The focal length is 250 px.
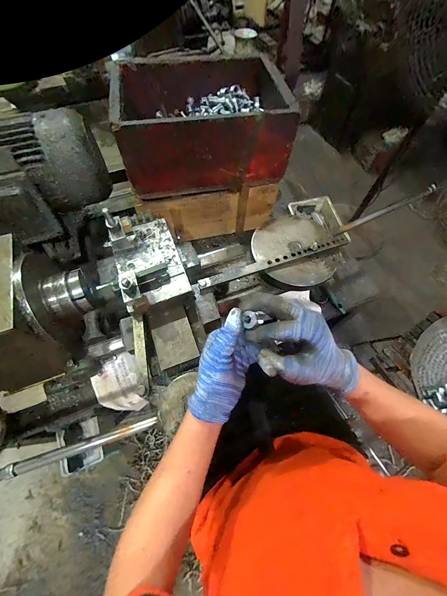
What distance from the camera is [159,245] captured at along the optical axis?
1.543ft

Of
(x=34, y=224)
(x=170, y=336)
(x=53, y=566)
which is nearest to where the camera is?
(x=170, y=336)

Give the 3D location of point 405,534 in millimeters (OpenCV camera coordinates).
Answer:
(140, 182, 189)

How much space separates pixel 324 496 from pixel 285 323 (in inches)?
7.13

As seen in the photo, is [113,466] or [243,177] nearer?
[243,177]

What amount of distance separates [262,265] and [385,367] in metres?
0.459

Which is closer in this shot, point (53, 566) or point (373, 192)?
point (53, 566)

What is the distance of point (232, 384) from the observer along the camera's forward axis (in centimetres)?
28.8

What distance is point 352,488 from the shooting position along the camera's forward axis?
25.8 centimetres

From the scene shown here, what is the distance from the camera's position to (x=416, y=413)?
29.9 centimetres

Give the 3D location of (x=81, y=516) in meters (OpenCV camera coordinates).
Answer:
(-0.589, 0.902, 1.015)

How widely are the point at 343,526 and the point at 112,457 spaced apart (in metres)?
1.166

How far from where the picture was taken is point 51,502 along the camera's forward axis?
1067 millimetres

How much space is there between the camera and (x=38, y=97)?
0.912 m

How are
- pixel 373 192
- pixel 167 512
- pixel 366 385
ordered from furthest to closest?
pixel 373 192 → pixel 366 385 → pixel 167 512

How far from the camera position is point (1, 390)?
490 millimetres

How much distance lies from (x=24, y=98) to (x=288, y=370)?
1.312 metres

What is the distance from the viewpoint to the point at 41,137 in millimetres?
486

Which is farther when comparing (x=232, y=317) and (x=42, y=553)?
(x=42, y=553)

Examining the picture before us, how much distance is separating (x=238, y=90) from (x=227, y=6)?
2.249 ft

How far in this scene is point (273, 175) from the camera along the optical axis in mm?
572

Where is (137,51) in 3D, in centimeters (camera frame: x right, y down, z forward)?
(-33.2, -94.8, 94.4)

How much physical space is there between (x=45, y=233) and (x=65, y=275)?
231 millimetres
